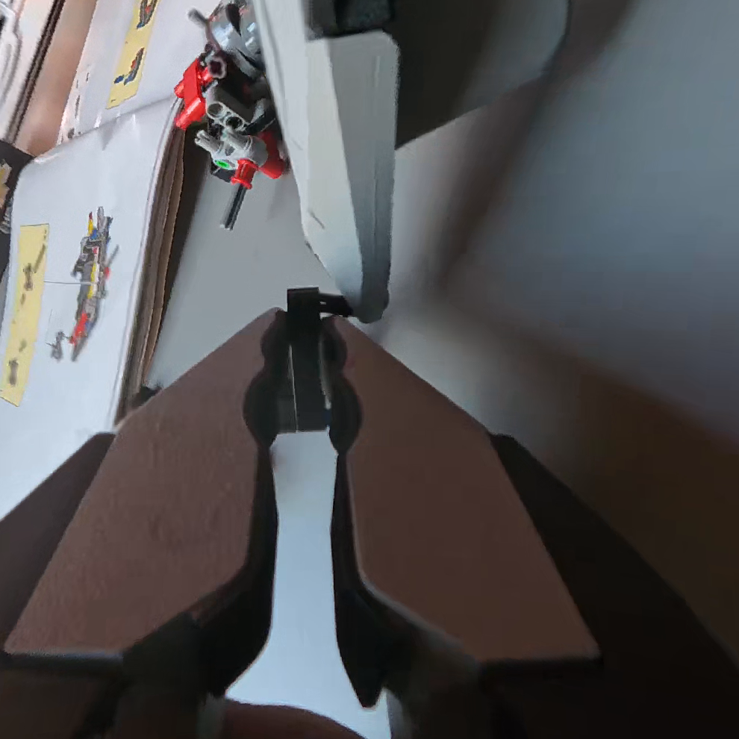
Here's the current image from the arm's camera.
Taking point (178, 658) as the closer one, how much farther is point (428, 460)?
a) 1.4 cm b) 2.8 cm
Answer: b
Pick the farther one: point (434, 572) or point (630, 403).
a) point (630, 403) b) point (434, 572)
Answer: a
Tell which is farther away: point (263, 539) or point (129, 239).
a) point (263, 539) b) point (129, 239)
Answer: b
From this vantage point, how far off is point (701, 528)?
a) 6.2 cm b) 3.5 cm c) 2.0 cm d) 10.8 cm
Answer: d
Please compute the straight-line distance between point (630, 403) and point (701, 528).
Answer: 2.4 cm
